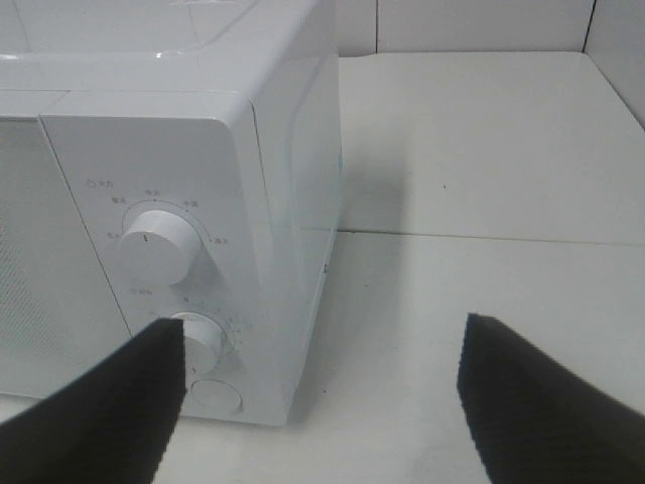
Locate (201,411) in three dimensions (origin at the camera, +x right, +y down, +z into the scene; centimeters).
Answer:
(-8.6, 13.4, 35.8)

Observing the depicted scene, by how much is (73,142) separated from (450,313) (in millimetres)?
344

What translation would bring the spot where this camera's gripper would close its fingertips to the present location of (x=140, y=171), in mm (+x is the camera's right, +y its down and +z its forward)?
(-88, -55, 122)

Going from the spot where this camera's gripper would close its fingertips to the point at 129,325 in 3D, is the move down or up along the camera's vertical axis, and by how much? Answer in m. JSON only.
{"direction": "down", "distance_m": 0.033}

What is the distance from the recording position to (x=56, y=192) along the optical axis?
0.850 feet

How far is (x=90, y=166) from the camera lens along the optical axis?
9.69 inches

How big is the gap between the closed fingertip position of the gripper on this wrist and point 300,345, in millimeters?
280

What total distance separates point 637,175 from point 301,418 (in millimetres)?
511

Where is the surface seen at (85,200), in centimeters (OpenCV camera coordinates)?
(-12.1, -1.1, 25.9)

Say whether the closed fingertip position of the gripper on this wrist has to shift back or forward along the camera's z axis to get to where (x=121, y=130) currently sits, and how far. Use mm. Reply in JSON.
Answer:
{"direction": "forward", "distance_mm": 112}

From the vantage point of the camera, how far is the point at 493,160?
2.205 ft

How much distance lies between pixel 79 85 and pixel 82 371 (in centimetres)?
20.3

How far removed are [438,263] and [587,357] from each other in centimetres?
15.6

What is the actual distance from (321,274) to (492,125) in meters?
0.427

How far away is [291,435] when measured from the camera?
37.2 centimetres

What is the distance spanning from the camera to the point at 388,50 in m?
1.019

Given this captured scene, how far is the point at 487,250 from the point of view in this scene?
528mm

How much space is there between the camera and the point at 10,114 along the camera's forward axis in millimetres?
239

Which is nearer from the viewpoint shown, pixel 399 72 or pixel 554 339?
pixel 554 339

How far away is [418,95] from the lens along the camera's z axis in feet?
2.861

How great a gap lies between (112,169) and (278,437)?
0.233m

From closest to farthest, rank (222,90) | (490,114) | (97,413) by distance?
(97,413) < (222,90) < (490,114)

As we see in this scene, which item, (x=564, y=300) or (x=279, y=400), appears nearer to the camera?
(x=279, y=400)

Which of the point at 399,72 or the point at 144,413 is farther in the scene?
the point at 399,72

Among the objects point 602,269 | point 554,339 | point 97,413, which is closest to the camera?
point 97,413

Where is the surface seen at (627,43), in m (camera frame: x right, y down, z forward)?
(0.461, -0.270, 0.769)

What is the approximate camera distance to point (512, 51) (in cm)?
101.5
